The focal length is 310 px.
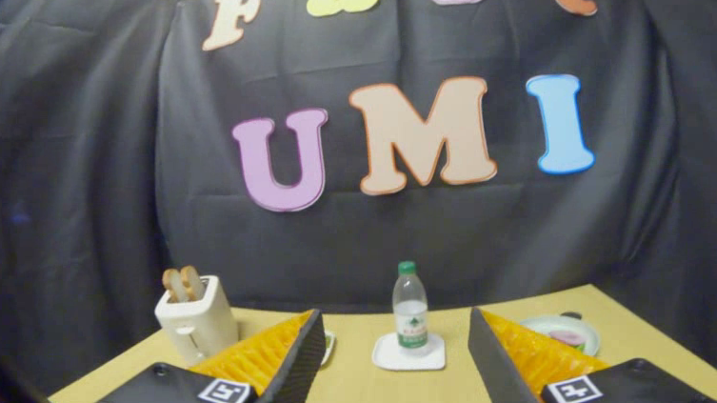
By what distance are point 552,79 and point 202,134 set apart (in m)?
1.020

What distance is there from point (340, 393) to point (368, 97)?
0.757 meters

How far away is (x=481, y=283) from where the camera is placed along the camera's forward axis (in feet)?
2.424

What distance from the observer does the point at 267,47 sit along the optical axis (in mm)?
816

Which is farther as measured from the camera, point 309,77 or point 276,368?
point 309,77

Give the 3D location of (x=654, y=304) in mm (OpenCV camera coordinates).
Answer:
(778, 339, 505)

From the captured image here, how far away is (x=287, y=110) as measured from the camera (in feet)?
2.663

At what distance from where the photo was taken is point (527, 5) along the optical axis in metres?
0.625

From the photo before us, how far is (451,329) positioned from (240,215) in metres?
0.650

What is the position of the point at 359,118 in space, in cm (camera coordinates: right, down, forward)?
(-0.2, -24.1, 77.0)

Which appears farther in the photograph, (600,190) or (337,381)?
(600,190)

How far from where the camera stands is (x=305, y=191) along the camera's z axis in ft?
2.666

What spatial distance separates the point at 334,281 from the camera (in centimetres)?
81.6

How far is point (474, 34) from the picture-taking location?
685 mm

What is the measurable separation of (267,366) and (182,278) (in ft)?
1.963

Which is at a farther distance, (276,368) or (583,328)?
(583,328)

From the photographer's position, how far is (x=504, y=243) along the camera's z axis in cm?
71.9

